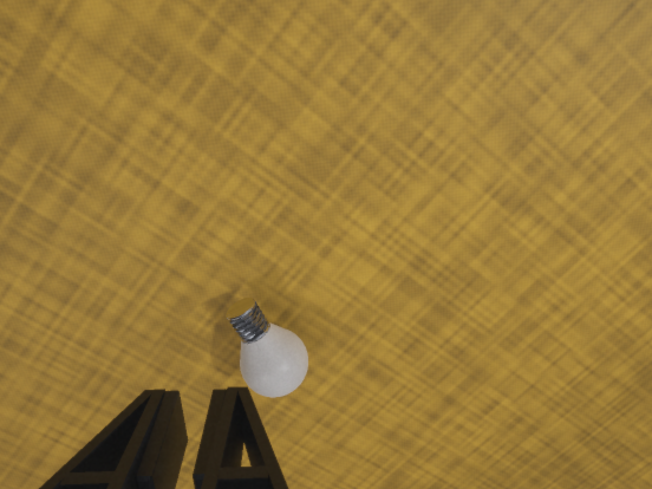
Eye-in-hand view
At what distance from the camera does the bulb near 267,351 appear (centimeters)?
Looks like 19.2 centimeters.
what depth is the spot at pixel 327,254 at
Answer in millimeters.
I'd say 200 millimeters.
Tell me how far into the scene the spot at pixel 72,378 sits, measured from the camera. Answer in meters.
Approximately 0.218 meters.
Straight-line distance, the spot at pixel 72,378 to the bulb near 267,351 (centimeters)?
Looks like 8.7 centimeters.
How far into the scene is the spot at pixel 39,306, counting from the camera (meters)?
Close to 0.203 meters.
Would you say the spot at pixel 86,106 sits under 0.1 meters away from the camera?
No.
